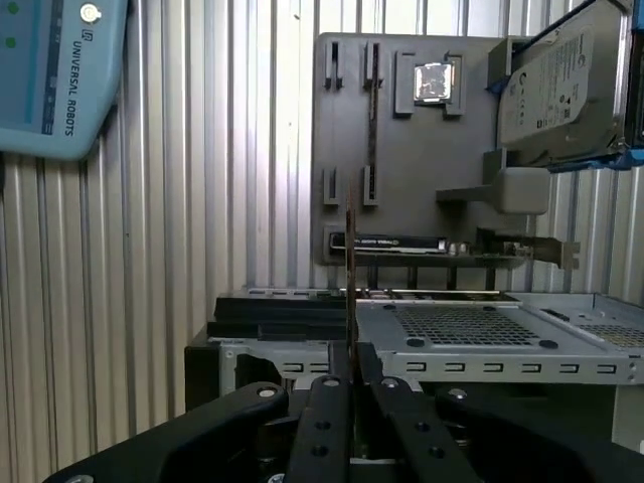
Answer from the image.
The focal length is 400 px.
Say the depth of the small chip at x=434, y=83. A rough figure will do.
Answer:
~36 cm
Say which is nearer to the lens: the surface at x=522, y=311 or the surface at x=108, y=337.
Answer:
the surface at x=522, y=311
How much is the distance from the blue pendant at x=61, y=69 to the grey tray at x=403, y=151? A rough figure will do.
Answer:
~31 cm
Find the depth of the blue pendant at x=61, y=69. A rough figure will do.
Answer:
~33 cm
How far off is the surface at x=522, y=311 from the small chip at x=434, y=83? A rough figure will do.
Answer:
~21 cm
quick q: the grey tray at x=403, y=151 under 90 cm from the cam?
Answer:
yes
Checking: how far is the surface at x=116, y=104 from my camera right now? A rough figure will do.
Answer:
~37 cm
how about the surface at x=558, y=302, is it farther than 80 cm from the camera
Answer:
no
